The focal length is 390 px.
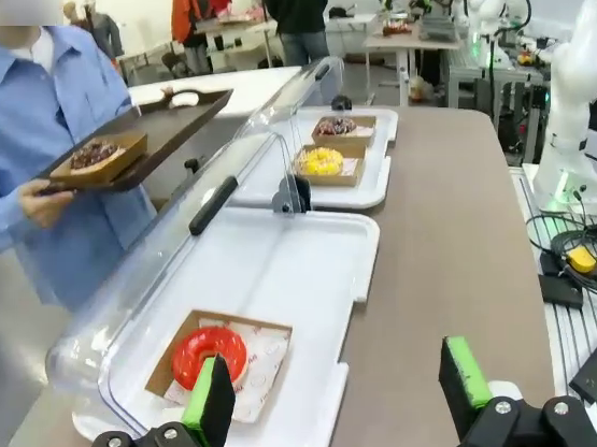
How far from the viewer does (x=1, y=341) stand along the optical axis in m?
1.672

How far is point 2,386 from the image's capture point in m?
1.429

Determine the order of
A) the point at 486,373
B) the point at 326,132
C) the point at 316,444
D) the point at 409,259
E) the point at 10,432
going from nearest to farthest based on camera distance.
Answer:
the point at 316,444, the point at 486,373, the point at 409,259, the point at 326,132, the point at 10,432

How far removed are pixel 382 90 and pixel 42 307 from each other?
369.4cm

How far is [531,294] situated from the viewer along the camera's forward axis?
47.5 cm

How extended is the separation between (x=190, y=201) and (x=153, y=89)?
174.2 cm

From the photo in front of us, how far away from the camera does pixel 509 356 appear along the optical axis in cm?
40.7

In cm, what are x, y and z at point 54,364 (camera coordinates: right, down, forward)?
(-22.0, 12.5, 28.6)

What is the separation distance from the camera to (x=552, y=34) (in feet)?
6.291

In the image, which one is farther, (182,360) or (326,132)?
(326,132)

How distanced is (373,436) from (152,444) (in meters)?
0.334

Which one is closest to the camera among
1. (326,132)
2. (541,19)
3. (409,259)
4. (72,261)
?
(409,259)

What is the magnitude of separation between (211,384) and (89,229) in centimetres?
74.1

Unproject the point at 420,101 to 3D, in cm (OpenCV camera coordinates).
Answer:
(85.1, -86.5, 256.7)

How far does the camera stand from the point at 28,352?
5.216 ft

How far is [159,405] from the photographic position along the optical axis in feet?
1.280

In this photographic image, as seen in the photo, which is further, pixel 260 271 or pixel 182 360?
pixel 260 271

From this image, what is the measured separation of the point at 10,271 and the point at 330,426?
2750mm

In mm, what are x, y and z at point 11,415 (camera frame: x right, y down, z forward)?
(-1340, 872, 1292)

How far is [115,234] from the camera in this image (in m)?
0.783

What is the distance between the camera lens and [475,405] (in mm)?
93

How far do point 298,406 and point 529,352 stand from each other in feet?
0.951
